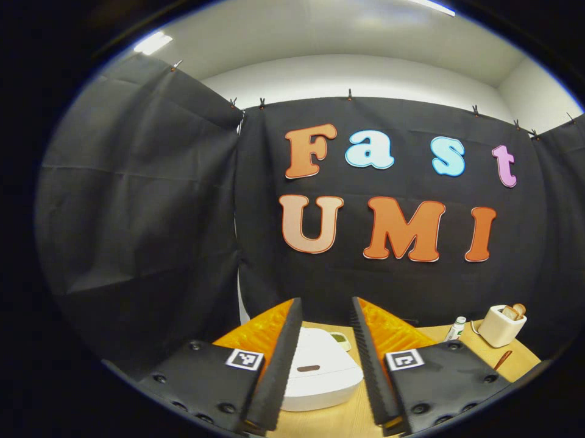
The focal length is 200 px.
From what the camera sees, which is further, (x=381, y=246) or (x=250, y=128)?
(x=250, y=128)

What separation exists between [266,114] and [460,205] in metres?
1.21

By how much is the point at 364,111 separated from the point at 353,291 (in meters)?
1.05

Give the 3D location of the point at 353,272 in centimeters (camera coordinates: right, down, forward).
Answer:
(27.8, 28.6, 84.8)

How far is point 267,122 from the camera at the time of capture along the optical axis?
1.03 m

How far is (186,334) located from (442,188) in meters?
1.42

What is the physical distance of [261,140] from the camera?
1042mm

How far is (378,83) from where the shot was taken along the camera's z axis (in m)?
0.81

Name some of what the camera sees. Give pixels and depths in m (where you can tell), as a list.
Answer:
- little bottle (454, 328): 0.386 m
- white rice cooker (322, 374)

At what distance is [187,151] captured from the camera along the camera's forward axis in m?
0.75

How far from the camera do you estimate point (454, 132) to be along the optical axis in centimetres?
63.6

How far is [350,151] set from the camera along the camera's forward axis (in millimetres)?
851

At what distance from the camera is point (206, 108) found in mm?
781

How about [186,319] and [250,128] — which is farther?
[250,128]

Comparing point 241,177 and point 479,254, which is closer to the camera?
point 479,254

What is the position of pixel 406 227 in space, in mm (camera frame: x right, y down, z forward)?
(497, 43, 747)

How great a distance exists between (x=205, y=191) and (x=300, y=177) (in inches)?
18.77

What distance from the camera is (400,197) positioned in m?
0.76
